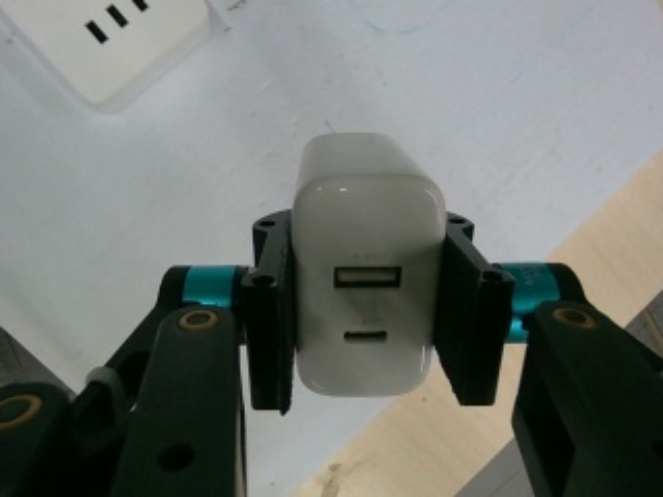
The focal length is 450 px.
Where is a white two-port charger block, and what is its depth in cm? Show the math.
Location: (367, 222)
Edge pixels: (297, 264), (440, 264)
Size in pixels = 440 - 297 = 143 px
Actual size ≈ 3.1 cm
Depth = focal length · actual size / size in pixels = 450 · 3.1 / 143 = 9.8 cm
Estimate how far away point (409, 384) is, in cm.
11.0
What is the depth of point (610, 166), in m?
0.35
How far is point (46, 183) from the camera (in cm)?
26.8
